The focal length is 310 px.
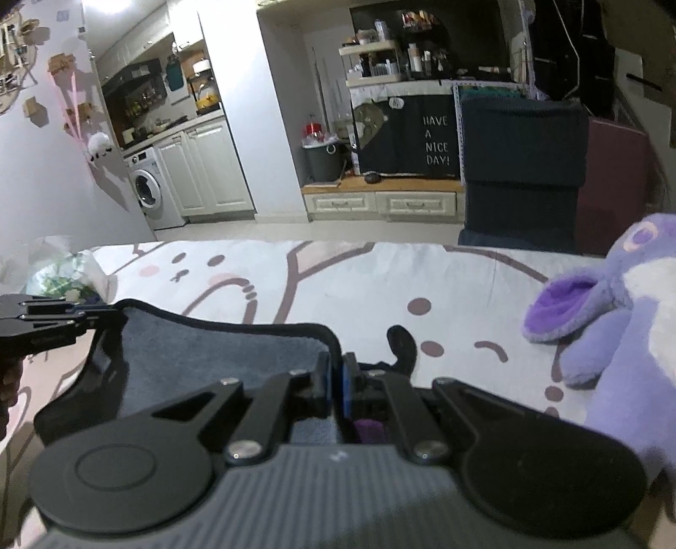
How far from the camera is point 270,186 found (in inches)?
83.88

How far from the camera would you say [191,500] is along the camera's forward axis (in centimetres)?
3.9

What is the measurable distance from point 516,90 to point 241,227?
6.996 feet

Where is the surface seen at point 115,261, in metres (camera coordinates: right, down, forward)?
(-0.429, -0.049, 0.493)

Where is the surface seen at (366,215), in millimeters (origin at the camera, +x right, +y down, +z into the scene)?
(186, -465, 2008)

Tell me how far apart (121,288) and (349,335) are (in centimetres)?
37.4

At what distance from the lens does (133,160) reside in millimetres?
2405

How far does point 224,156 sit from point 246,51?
824 millimetres

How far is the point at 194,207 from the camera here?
2583 mm

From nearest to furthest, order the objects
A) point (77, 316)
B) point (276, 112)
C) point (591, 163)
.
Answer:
1. point (77, 316)
2. point (591, 163)
3. point (276, 112)

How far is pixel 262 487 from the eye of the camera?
4.5 centimetres

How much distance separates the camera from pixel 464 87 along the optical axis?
1333 millimetres

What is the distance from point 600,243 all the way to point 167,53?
3689mm

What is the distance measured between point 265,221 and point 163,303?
2106 mm

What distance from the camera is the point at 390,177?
1887 mm

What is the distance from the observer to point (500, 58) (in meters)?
1.382

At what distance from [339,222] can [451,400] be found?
2084 millimetres

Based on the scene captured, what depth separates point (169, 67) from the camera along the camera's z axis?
7.058ft

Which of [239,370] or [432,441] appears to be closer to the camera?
[432,441]

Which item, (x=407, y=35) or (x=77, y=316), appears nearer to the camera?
(x=77, y=316)

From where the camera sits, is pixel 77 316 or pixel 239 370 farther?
pixel 77 316

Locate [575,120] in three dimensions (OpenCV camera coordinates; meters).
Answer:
(0.651, -0.456, 0.585)

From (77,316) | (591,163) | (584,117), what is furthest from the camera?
(591,163)
